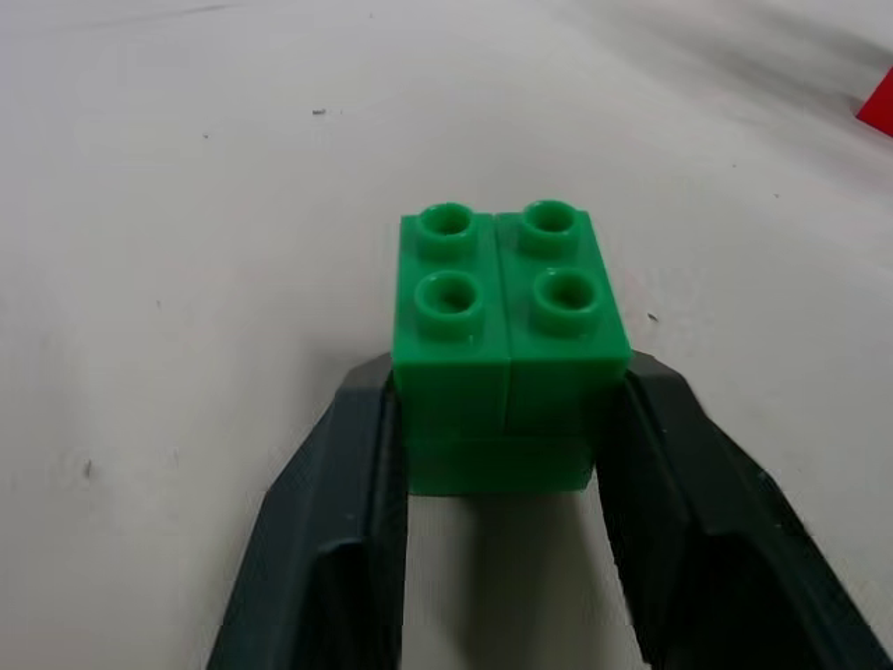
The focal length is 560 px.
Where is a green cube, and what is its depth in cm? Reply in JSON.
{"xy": [505, 351], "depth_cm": 7.4}
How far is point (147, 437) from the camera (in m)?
0.10
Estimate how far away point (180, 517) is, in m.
0.09
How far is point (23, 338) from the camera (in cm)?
11.4
